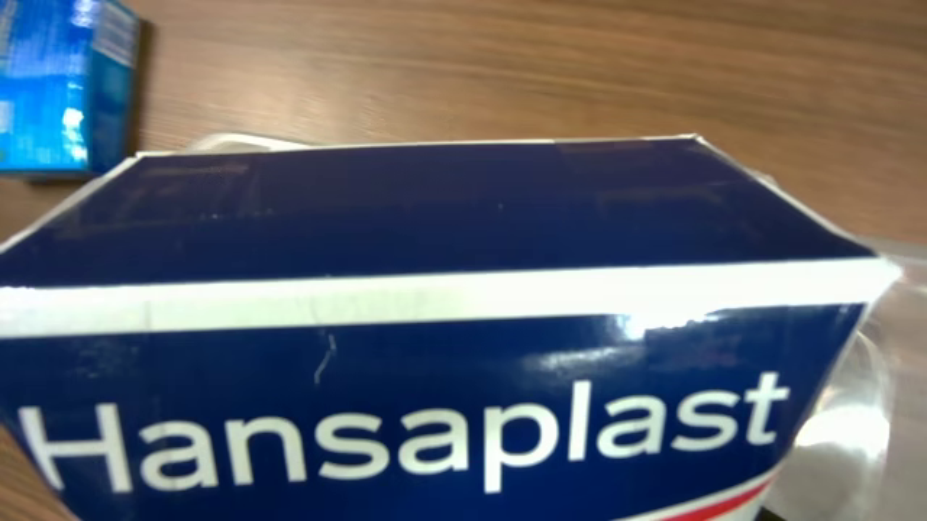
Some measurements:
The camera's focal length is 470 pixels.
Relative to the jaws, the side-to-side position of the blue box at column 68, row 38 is twenty-four centimetres to the left.
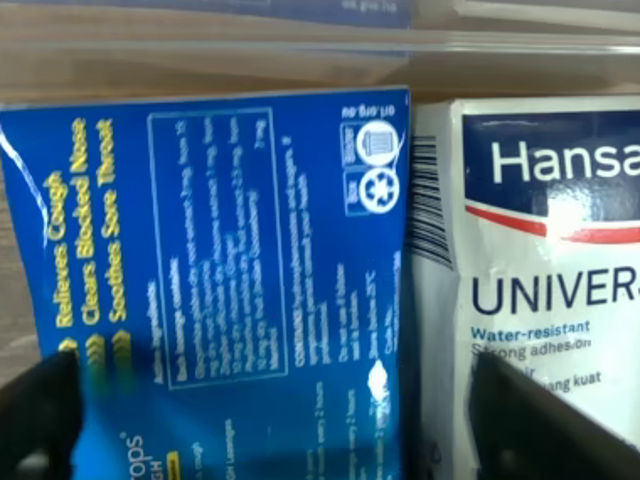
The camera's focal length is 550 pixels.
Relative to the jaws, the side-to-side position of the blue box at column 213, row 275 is one centimetre to the left.
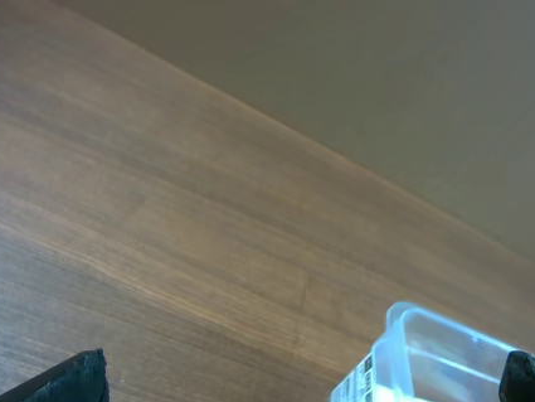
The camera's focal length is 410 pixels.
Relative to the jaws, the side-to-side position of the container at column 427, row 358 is nine centimetres to the right.
